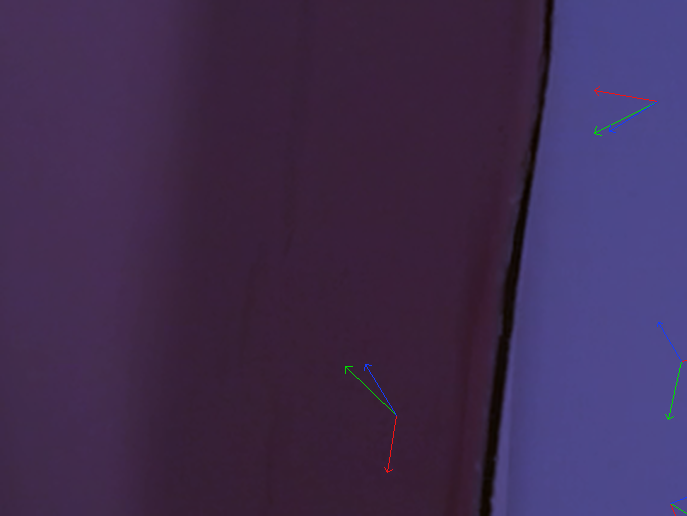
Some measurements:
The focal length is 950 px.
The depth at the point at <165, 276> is 13.8 centimetres.
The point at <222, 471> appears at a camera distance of 13.4 centimetres.
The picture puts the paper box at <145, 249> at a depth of 13.9 centimetres.
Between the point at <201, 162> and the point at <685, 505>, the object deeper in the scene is the point at <685, 505>.
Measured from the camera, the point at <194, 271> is 13.8 centimetres away.
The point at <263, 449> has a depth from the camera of 13.3 centimetres.
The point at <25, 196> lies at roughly 13.7 centimetres from the camera.
